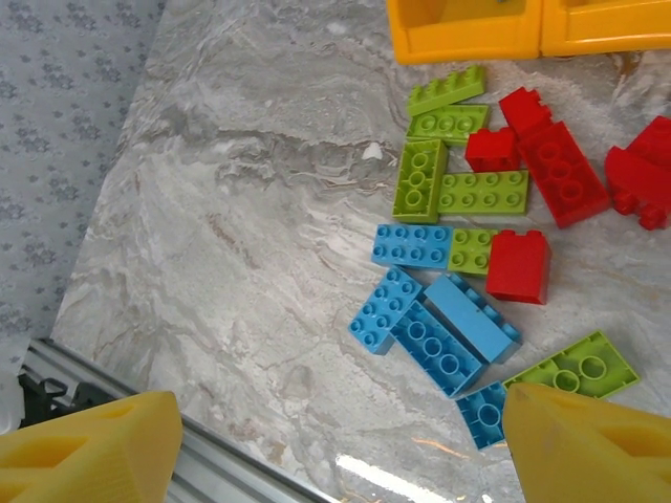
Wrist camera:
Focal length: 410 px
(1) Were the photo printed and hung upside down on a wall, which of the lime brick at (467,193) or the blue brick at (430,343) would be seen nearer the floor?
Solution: the lime brick
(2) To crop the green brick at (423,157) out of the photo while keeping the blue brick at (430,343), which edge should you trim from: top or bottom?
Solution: top
